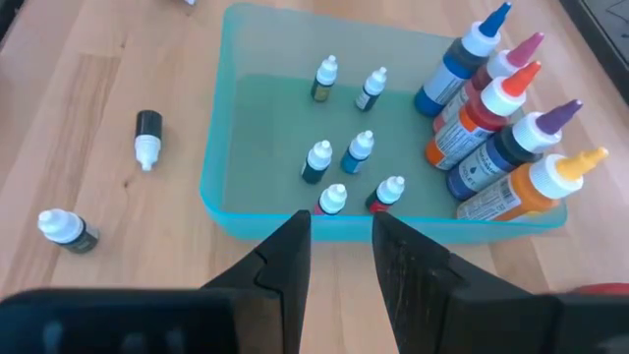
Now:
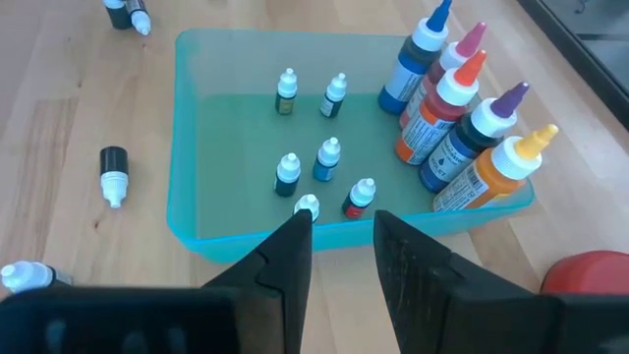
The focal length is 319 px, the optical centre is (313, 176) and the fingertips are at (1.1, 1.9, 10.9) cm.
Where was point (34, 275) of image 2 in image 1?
[68, 224]
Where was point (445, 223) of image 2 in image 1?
[465, 232]
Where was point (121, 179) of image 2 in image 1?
[154, 143]
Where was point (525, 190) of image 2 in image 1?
[558, 210]
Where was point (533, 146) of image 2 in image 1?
[577, 167]
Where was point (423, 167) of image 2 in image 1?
[451, 173]
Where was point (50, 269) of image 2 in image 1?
[82, 221]
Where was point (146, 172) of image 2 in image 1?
[179, 140]
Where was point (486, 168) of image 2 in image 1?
[521, 183]
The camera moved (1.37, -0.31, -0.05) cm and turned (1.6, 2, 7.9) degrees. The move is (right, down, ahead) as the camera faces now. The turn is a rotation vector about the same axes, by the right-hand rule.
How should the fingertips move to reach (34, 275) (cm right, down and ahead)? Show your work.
In image 1: (68, 224)
Lens distortion: small
Without the rotation = (68, 224) rotated by (-1.6, -2, -7.9) degrees = (58, 270)
Shift in x = 58 - 34 = 24 px
Pixels from centre = 58 - 313 = -255 px
Depth = (focal length · move right - pixels from centre · move ahead) / shift = (319 · 1.37 - (-255) · (-0.05)) / 24 = (437.03 - 12.75) / 24 = 424.28 / 24 = 17.7 cm
Right of the camera ≈ -15.6 cm
Down from the camera ≈ 5.6 cm
From the fingertips = (right, down, depth) - fingertips = (-15.6, 5.6, 17.7) - (1.1, 1.9, 10.9) = (-16.7, 3.7, 6.8) cm
Between the fingers? no
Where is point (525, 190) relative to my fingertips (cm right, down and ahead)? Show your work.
In image 1: (558, 210)
Lens distortion: small
Without the rotation = (558, 210) rotated by (-1.6, -2, -7.9) degrees = (544, 186)
Shift in x = 544 - 525 = 19 px
Pixels from centre = 544 - 313 = 231 px
Depth = (focal length · move right - pixels from centre · move ahead) / shift = (319 · 1.37 - 231 · (-0.05)) / 19 = (437.03 - (-11.55)) / 19 = 448.58 / 19 = 23.6 cm
Right of the camera ≈ 15.9 cm
Down from the camera ≈ 1.0 cm
From the fingertips = (right, down, depth) - fingertips = (15.9, 1.0, 23.6) - (1.1, 1.9, 10.9) = (14.8, -0.9, 12.7) cm
Between the fingers? no
